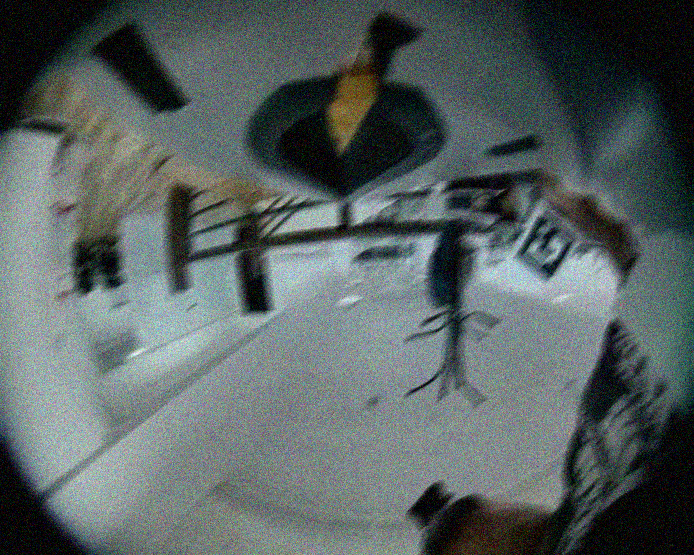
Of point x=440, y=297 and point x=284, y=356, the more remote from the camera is point x=284, y=356.
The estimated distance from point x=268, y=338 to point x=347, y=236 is two hundred thirty-two centimetres.
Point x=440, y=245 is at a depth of forty-seven centimetres.
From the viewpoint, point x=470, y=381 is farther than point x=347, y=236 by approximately one hundred fifty-three centimetres.
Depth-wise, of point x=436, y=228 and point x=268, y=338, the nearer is point x=436, y=228.
